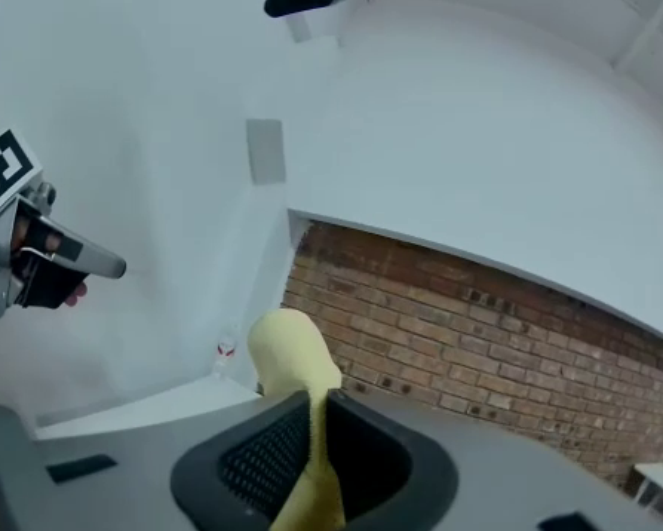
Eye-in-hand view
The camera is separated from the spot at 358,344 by 81.8 cm.
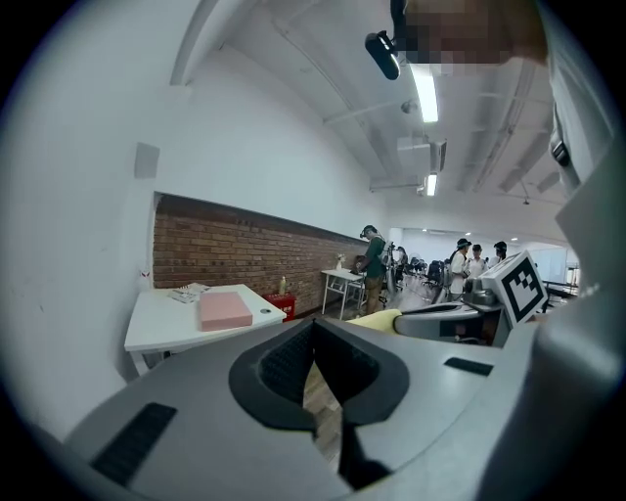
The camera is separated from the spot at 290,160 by 156.0 cm.
